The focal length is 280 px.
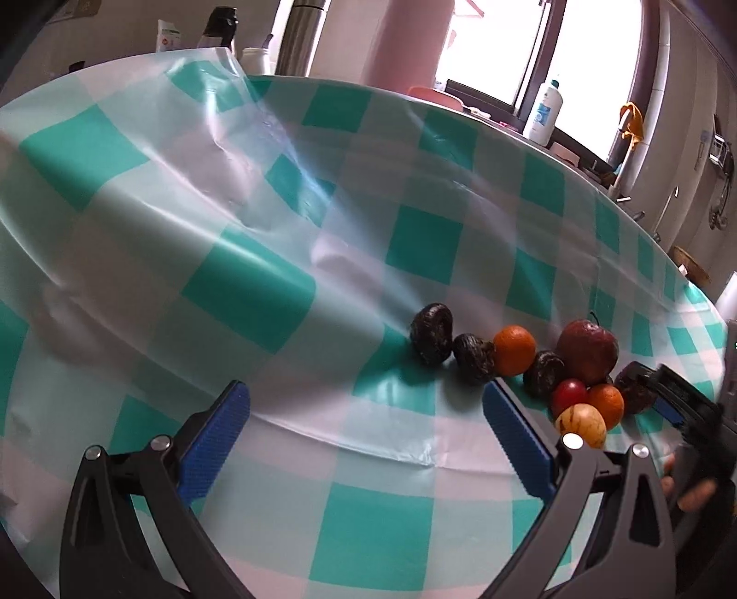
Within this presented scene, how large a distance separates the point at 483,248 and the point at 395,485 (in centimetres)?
19.8

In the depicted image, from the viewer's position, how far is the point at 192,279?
0.101 m

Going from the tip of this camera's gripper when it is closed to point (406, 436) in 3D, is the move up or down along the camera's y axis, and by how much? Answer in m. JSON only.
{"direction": "down", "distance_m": 0.044}

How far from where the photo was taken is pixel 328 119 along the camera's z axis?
0.225 m

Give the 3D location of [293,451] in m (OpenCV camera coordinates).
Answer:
(-0.038, 0.076, 0.129)

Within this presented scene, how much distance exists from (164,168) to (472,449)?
0.234 metres

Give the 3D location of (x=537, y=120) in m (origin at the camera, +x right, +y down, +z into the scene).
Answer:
(0.546, -0.585, 0.644)

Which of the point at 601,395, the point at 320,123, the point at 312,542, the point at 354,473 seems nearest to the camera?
the point at 312,542

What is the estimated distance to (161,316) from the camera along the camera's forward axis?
9.6cm

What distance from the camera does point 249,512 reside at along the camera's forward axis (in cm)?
9.9

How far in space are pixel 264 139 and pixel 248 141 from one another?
0.026m

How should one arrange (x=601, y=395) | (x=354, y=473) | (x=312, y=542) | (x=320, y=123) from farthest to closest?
(x=320, y=123) > (x=601, y=395) > (x=354, y=473) > (x=312, y=542)

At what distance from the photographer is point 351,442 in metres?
0.143

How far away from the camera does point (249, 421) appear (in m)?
0.130

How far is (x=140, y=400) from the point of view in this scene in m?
0.091

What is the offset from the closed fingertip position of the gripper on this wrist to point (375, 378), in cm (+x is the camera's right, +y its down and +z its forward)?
(0.6, 1.3, 4.8)

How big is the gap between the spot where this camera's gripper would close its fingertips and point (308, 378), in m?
0.037

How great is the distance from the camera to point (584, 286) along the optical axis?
240mm

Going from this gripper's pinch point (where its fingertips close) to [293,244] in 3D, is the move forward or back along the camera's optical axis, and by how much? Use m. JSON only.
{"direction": "forward", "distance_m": 0.034}

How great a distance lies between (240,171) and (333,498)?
0.630 feet

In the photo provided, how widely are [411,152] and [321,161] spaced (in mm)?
80

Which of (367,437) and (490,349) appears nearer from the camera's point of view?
(367,437)

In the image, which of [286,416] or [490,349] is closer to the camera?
[286,416]

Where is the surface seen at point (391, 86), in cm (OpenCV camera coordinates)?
(4.0, -35.3, 36.4)

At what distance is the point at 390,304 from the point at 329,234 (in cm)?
6.8

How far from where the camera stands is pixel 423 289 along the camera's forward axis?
0.224 m
